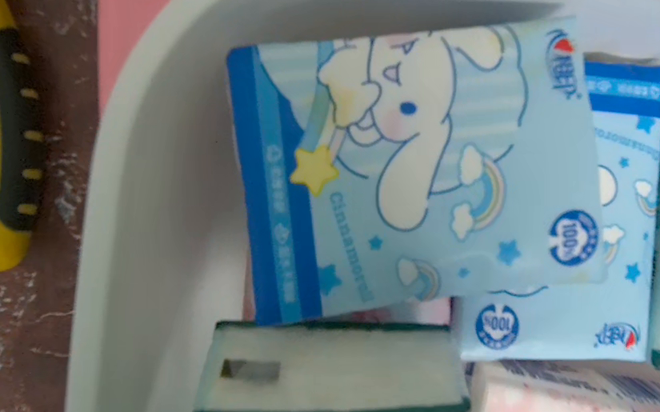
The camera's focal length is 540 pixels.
**Question:** distance the spot at (564, 405) and the spot at (499, 98)
Answer in millimeters.
**Answer:** 79 mm

**Question:** Camera-to-spot at (564, 405) range (millimeters)?
**Answer:** 138 mm

**Question:** Estimate the true distance between the spot at (0, 171) and the spot at (651, 106). Answer in millimeters.
**Answer:** 170 mm

**Question:** Between the spot at (173, 24) and the spot at (0, 171), which is further from where the shot was taken?
**Answer:** the spot at (0, 171)

**Question:** Is it the spot at (651, 106) or the spot at (499, 98) that's closer to the camera?
**Answer:** the spot at (499, 98)

**Question:** Calculate the distance from the spot at (227, 40) to the spot at (173, 24). Answer in millimeters.
**Answer:** 11 mm

